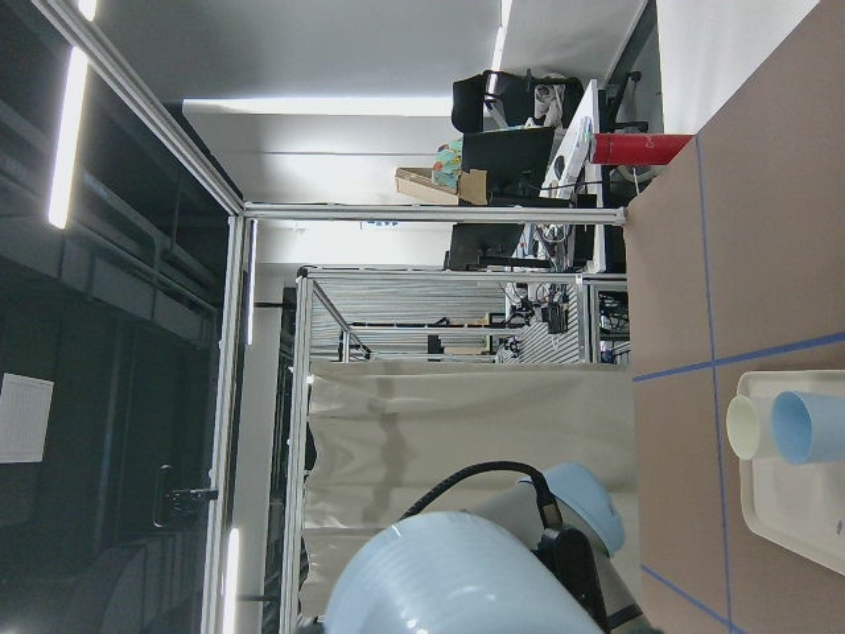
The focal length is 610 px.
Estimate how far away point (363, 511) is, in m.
1.892
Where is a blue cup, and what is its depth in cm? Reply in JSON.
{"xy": [808, 422], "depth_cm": 64.3}
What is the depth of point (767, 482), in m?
0.822
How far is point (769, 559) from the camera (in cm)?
81.5
